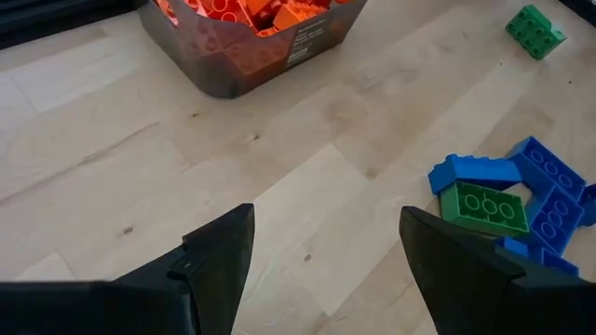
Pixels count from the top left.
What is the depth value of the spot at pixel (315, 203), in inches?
Roughly 9.2 inches

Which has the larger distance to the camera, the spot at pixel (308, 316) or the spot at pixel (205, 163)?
The spot at pixel (205, 163)

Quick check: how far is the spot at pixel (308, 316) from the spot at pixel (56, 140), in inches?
Roughly 8.4 inches

